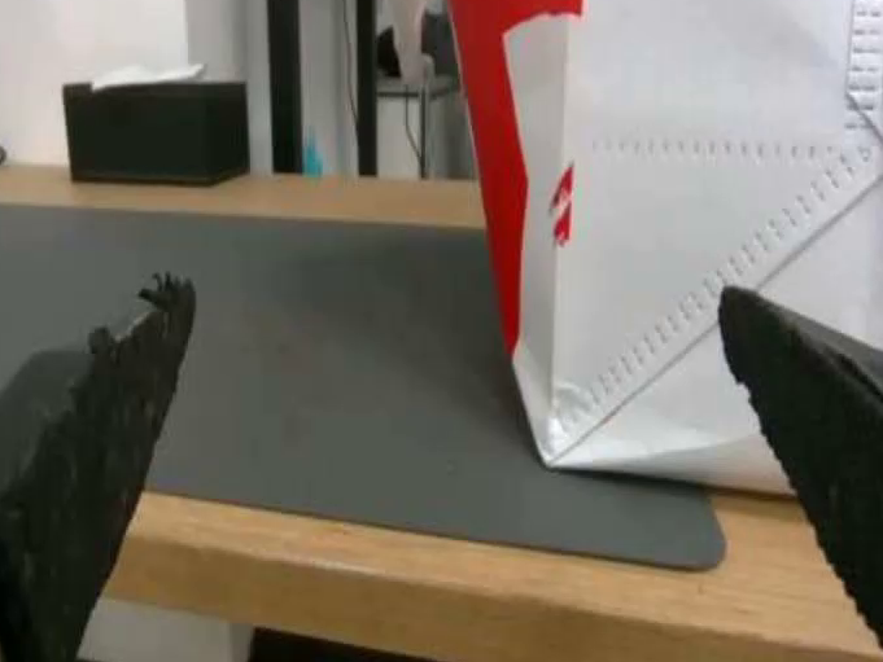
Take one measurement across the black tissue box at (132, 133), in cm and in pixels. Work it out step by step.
Actual span ~ 22.4 cm
Opposite edges: (68, 133), (247, 133)
Apparent span = 247 - 68 = 179 px
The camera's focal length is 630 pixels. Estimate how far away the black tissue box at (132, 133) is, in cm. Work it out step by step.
Depth = focal length * actual span / apparent span = 630 * 22.4 / 179 = 78.8 cm
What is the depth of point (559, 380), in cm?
26.4
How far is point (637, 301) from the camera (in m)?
0.249
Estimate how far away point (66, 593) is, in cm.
8.3
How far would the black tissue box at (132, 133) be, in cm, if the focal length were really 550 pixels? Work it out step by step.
Depth = focal length * actual span / apparent span = 550 * 22.4 / 179 = 68.8 cm
